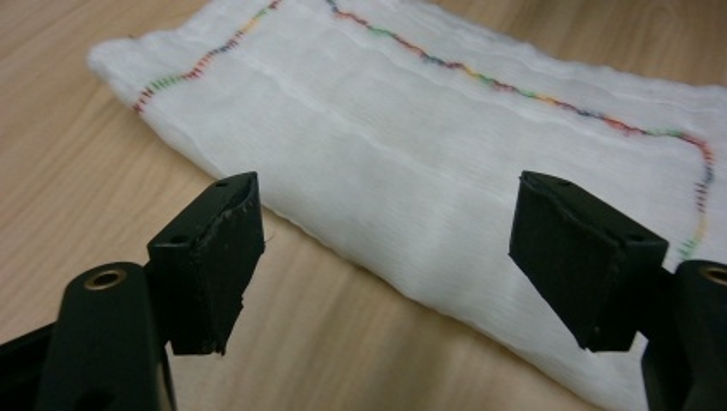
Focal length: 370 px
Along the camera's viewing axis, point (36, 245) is 144 mm out.
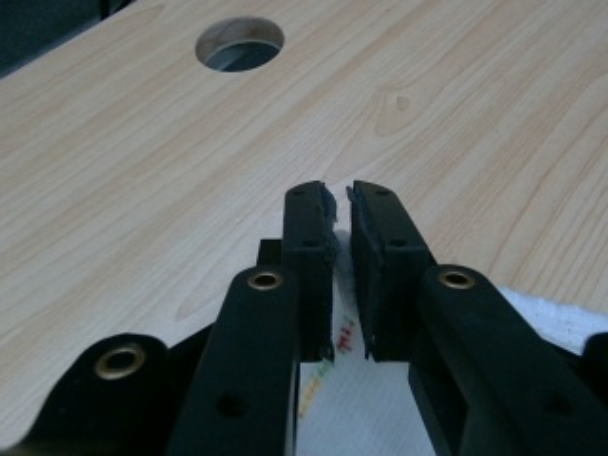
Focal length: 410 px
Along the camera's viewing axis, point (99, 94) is 214 mm out.
